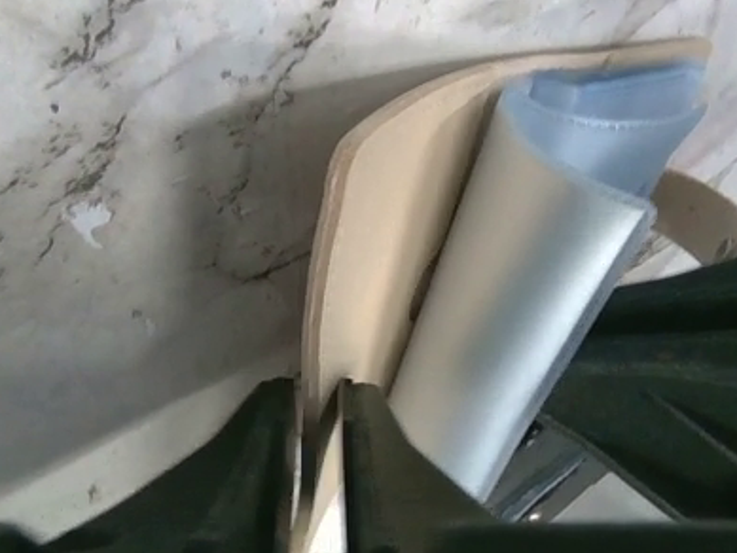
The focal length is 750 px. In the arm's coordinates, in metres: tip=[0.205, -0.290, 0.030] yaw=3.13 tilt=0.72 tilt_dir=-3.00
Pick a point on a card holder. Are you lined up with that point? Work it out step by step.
Card holder: pixel (376, 203)
Going straight down, the gripper lands at: (319, 398)
Gap right in the picture ≈ 0.020 m
Gap up in the picture ≈ 0.035 m
Picture right, in the arm's axes = (cos(yaw), sin(yaw)) = (cos(3.13), sin(3.13)) = (-1.000, 0.012)
Picture up, in the arm's axes = (-sin(yaw), cos(yaw)) = (-0.012, -1.000)
Move = gap right · picture right + gap up · picture up = 0.020 · (-1.000, 0.012) + 0.035 · (-0.012, -1.000) = (-0.020, -0.035) m
Target = tip + move = (0.205, -0.290) + (-0.020, -0.035) = (0.185, -0.325) m
Length of the move = √((-0.020)² + (-0.035)²) = 0.040 m
Lined up (within 0.02 m)? 0.040 ≥ 0.02, so no
